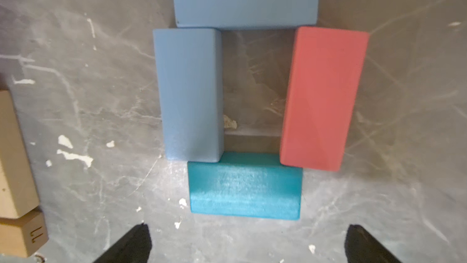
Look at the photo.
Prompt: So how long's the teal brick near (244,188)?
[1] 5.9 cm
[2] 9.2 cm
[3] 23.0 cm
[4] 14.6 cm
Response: [1] 5.9 cm

